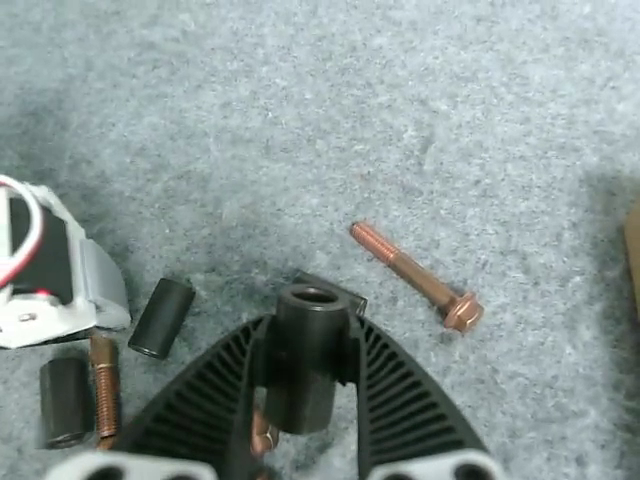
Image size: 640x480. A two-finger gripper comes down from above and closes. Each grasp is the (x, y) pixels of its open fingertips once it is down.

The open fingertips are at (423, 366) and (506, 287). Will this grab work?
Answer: Yes

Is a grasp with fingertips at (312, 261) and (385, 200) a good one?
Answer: No

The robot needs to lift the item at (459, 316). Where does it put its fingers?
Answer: [[409, 320], [454, 266]]

